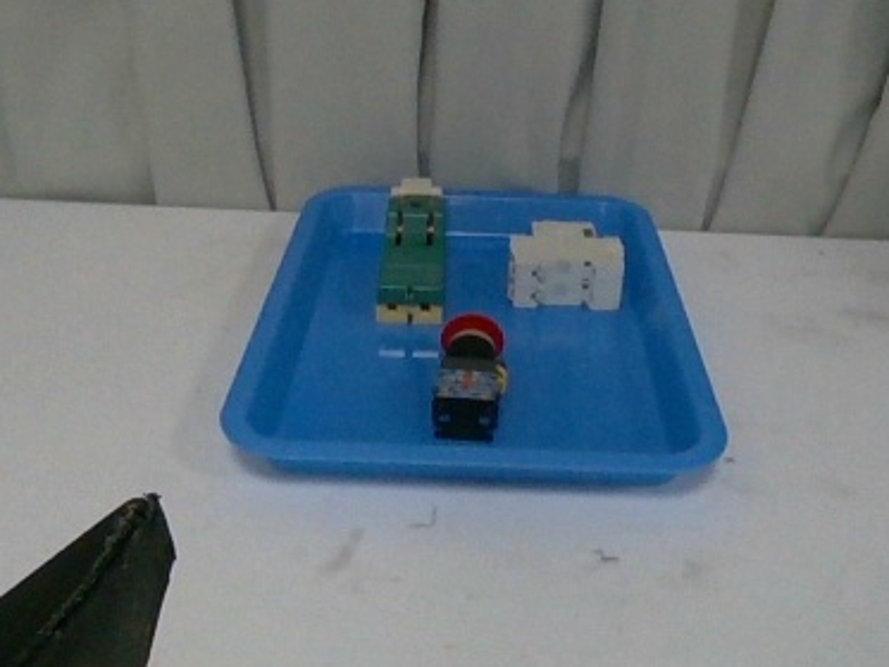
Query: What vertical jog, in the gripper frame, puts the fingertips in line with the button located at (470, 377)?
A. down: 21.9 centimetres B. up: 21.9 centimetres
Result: A
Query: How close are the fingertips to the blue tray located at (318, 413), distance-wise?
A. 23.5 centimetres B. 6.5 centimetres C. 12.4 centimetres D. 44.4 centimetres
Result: D
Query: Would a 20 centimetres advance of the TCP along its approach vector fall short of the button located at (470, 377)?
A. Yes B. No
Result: A
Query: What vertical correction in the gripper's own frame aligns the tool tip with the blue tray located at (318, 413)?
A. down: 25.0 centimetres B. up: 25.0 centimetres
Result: A
